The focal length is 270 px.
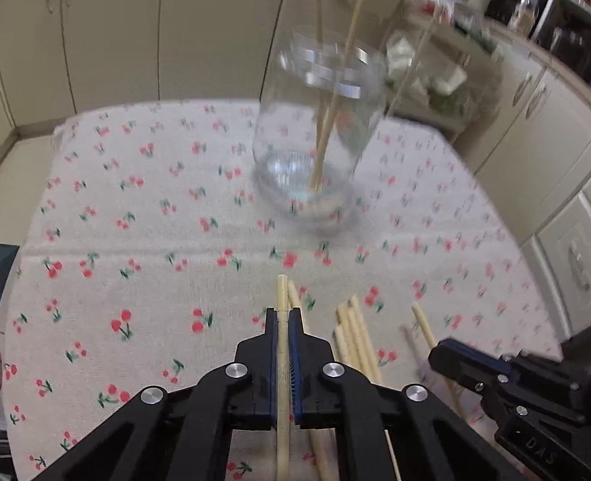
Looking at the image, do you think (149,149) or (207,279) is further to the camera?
(149,149)

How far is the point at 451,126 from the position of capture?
2.558ft

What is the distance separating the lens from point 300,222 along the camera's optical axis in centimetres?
20.5

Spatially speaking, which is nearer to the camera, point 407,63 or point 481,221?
point 481,221

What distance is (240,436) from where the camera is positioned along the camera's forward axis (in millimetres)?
112

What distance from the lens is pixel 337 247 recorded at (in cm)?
20.1

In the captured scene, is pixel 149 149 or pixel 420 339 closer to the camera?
pixel 420 339

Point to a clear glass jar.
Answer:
[315,137]

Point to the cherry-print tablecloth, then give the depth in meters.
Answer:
(139, 270), 0.147 meters

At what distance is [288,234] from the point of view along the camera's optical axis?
195 mm

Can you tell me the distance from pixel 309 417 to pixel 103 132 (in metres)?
0.287

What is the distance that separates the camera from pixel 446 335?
180 millimetres

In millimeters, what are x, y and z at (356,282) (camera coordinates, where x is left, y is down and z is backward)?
(-43, 29, -187)

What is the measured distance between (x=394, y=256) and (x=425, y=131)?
0.876 feet

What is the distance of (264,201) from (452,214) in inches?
8.28

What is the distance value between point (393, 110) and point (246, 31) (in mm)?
526

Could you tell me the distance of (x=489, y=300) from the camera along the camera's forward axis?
0.696ft

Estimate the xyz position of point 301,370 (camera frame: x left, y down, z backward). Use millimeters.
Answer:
(-2, 42, -81)

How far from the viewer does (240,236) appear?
183 mm

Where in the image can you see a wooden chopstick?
(281, 296)
